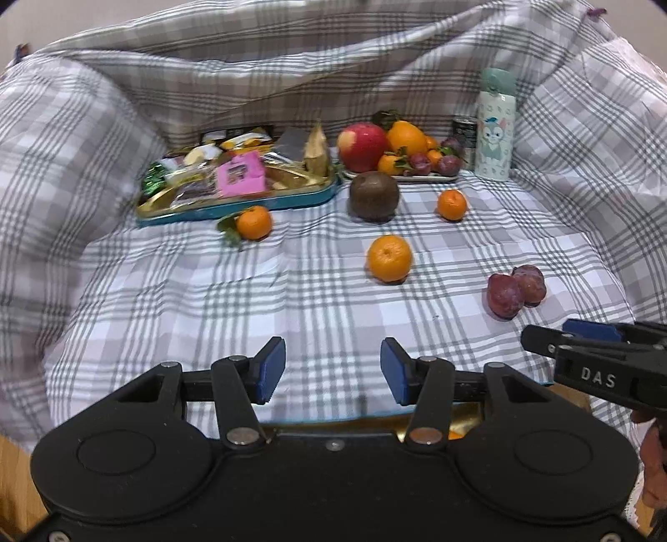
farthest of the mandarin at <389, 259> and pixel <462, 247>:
Pixel <462, 247>.
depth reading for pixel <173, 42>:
0.35 metres.
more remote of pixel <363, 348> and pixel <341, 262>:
Pixel <341, 262>.
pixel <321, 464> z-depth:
0.05 metres.
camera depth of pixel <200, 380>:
0.09 metres.
